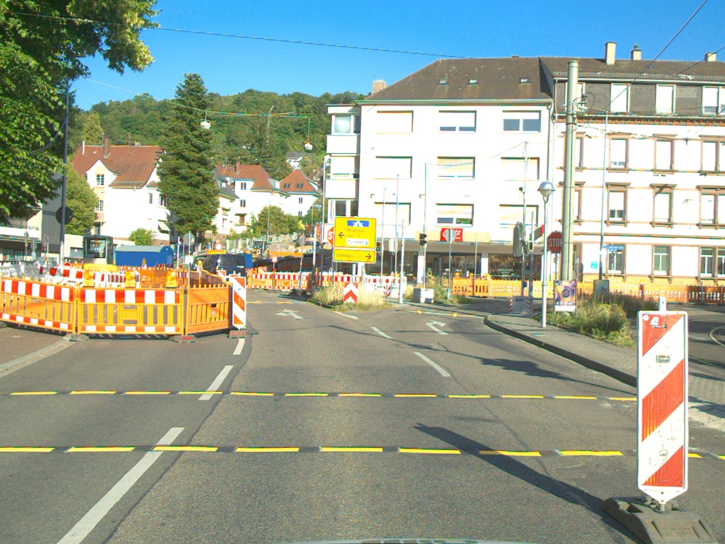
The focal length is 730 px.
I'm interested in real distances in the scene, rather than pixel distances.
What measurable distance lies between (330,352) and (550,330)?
699 cm

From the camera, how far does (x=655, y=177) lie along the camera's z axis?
47327 mm

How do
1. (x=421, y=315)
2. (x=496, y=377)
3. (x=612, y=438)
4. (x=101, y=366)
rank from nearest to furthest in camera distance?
(x=612, y=438), (x=496, y=377), (x=101, y=366), (x=421, y=315)

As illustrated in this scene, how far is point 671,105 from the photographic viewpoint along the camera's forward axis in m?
47.4

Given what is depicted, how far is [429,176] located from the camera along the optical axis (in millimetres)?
49015

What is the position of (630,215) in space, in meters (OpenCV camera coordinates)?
(17.52, -3.51, 47.40)

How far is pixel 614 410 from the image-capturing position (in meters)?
8.09

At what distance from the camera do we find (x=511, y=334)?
18138mm

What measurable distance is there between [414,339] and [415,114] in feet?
115

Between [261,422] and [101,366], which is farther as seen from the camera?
[101,366]

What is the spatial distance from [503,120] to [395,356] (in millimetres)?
42790

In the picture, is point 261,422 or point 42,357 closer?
point 261,422

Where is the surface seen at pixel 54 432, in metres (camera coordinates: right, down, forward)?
(-2.84, 1.41, 6.83)

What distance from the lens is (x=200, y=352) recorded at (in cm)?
1324

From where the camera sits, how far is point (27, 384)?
9730mm

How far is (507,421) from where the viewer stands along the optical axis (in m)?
7.43

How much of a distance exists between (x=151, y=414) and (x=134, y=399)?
91 centimetres

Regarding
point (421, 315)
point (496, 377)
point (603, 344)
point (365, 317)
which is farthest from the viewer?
point (421, 315)

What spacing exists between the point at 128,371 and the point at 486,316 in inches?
643

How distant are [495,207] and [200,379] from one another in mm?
40187

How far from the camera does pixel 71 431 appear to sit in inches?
269

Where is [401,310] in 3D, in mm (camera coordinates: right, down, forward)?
(1398, 1340, 26516)

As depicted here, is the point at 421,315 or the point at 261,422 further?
the point at 421,315
